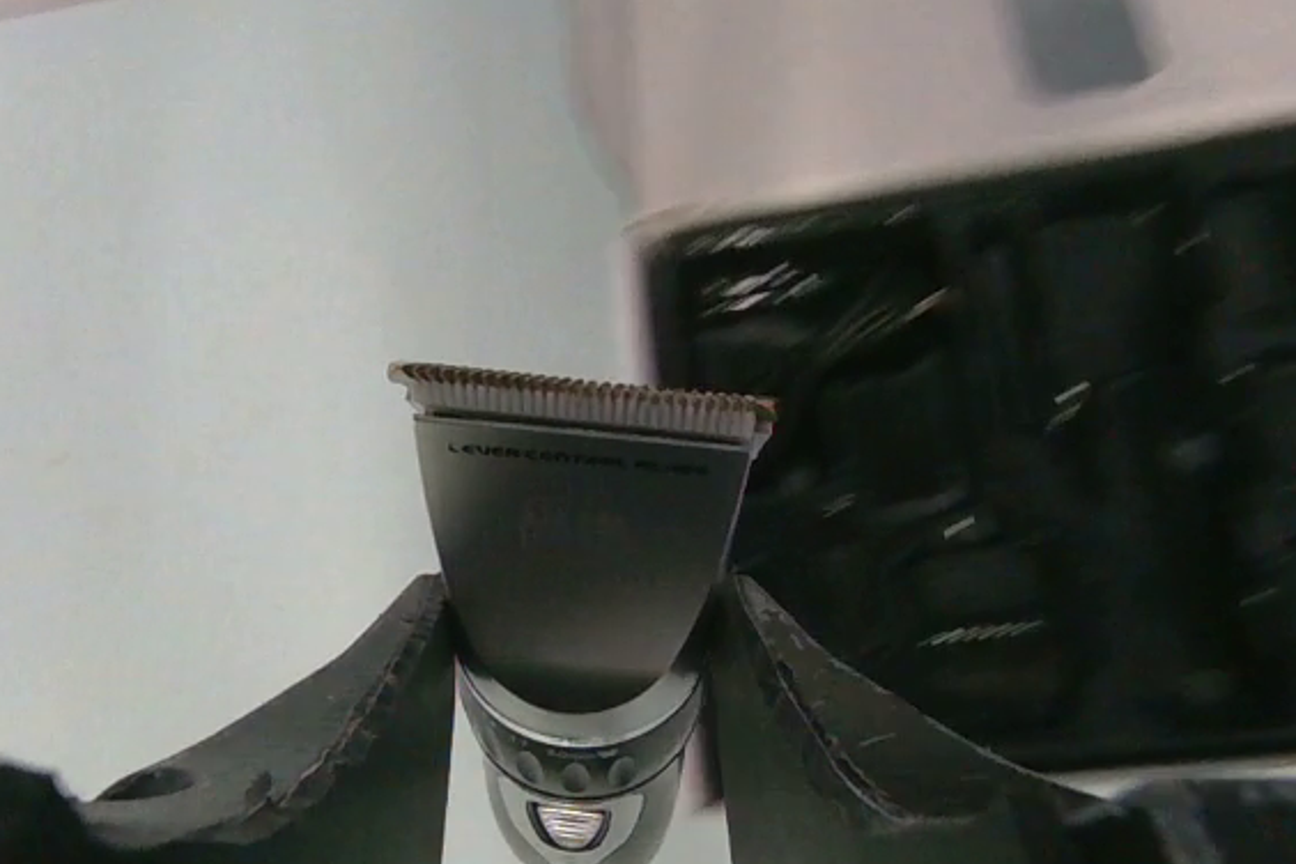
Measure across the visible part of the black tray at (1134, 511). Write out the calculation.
Real size ≈ 19.9 cm
Edges: (1047, 171), (1148, 762)
Apparent size = √((1148 - 1047)² + (762 - 171)²) = 600 px
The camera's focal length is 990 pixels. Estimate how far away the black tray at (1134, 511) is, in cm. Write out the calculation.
Depth = focal length · real size / apparent size = 990 · 19.9 / 600 = 32.8 cm
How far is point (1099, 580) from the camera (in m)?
0.313
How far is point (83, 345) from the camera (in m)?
0.479
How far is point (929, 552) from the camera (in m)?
0.327
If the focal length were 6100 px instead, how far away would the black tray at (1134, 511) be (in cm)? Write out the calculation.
Depth = focal length · real size / apparent size = 6100 · 19.9 / 600 = 202.3 cm
